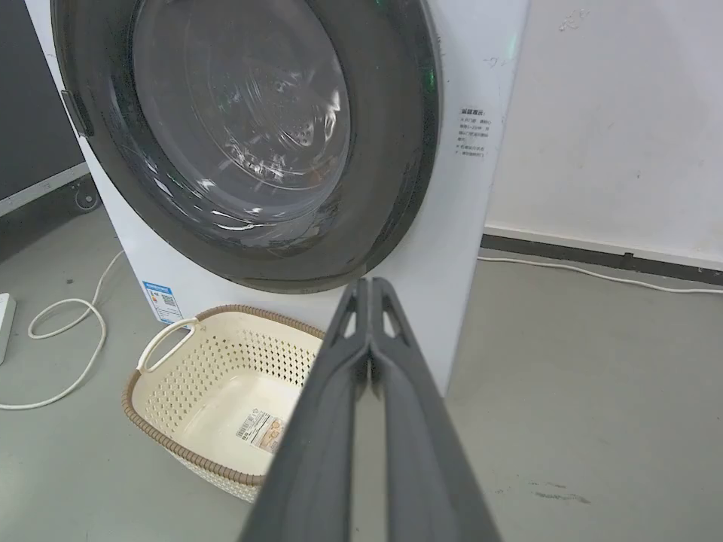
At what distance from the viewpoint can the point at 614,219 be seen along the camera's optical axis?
885 mm

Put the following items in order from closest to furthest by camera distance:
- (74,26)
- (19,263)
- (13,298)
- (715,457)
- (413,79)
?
1. (413,79)
2. (74,26)
3. (715,457)
4. (13,298)
5. (19,263)

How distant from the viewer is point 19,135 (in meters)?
0.974

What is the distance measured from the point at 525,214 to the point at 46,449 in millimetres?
1109

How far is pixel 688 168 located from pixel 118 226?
1159 mm

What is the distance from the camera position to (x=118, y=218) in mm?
628

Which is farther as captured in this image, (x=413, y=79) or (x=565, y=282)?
(x=565, y=282)

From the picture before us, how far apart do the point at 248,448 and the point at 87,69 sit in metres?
0.583

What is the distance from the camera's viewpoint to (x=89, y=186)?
124.7 cm

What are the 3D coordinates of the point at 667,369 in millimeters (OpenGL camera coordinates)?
(601, -193, -708)

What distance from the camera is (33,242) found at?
112.5cm

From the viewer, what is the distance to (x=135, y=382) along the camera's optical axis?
20.42 inches

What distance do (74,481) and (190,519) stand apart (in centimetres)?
20.9

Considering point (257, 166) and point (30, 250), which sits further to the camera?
point (30, 250)

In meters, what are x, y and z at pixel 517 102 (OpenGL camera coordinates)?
(0.345, 0.376, -0.810)

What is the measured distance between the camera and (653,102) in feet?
2.399

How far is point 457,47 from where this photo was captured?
333 millimetres

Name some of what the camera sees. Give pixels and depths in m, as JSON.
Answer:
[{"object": "white wall", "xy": [670, 113], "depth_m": 0.733}]
